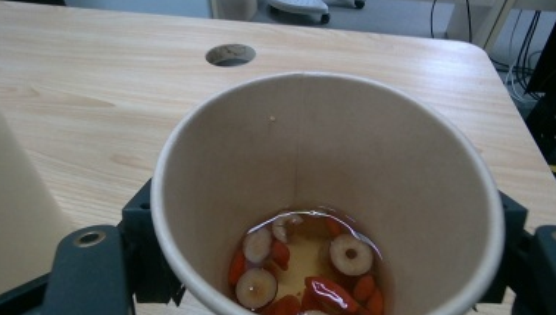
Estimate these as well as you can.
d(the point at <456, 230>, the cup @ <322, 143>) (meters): 0.054
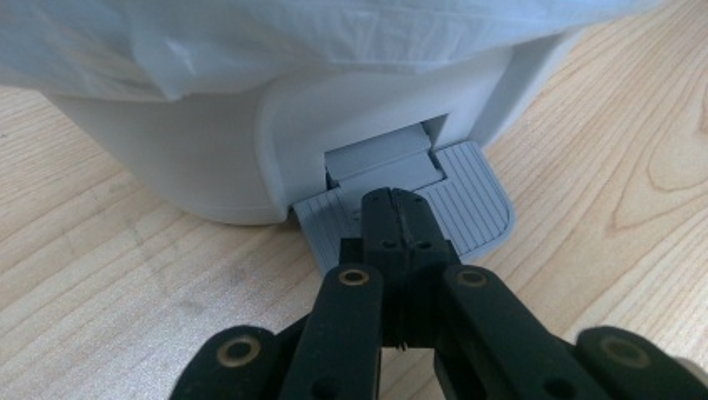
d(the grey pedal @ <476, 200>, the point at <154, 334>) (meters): 0.107
